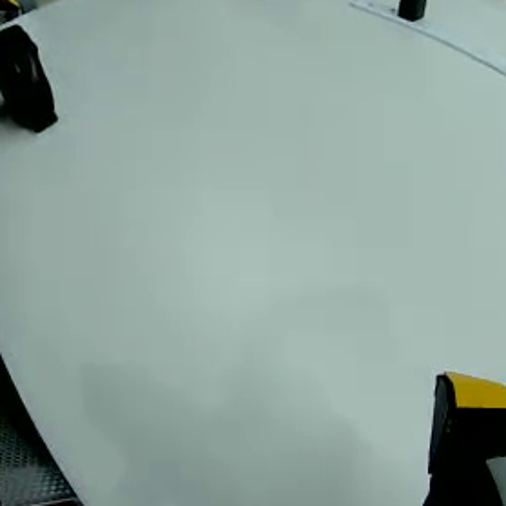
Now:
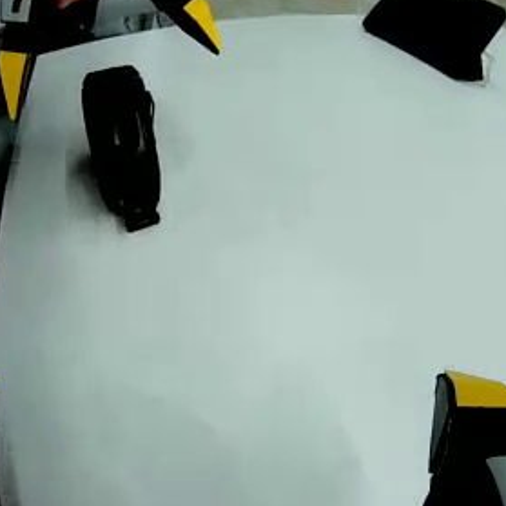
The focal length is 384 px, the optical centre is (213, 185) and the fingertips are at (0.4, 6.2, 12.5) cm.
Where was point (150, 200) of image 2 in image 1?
[49, 109]
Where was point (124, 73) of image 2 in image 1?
[13, 30]
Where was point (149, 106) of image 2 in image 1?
[36, 50]
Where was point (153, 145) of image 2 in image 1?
[43, 75]
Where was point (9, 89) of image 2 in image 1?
out of view
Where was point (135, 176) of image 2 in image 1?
[35, 95]
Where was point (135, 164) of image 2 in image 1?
[33, 89]
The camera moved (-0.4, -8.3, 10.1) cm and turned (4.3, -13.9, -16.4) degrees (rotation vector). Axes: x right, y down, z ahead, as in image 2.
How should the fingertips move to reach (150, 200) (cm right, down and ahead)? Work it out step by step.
Match in image 1: (49, 109)
Lens distortion: too large to triangulate
Depth by eye ≈ 25.9 cm
Right of the camera = (x - centre x) × depth / focal length = (150 - 213) × 25.9 / 384 = -4.2 cm
Down from the camera = (y - centre y) × depth / focal length = (200 - 185) × 25.9 / 384 = 1.0 cm
From the fingertips = (right, down, depth) - fingertips = (-4.2, 1.0, 25.9) - (0.4, 6.2, 12.5) = (-4.6, -5.2, 13.4) cm
Would the fingertips close on that exact spot? no
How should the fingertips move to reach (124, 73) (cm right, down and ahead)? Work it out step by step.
Match in image 1: (13, 30)
Lens distortion: too large to triangulate
Depth by eye ≈ 27.6 cm
Right of the camera ≈ -6.7 cm
Down from the camera ≈ -8.5 cm
From the fingertips = (right, down, depth) - fingertips = (-6.7, -8.5, 27.6) - (0.4, 6.2, 12.5) = (-7.1, -14.7, 15.1) cm
Would the fingertips close on that exact spot? no
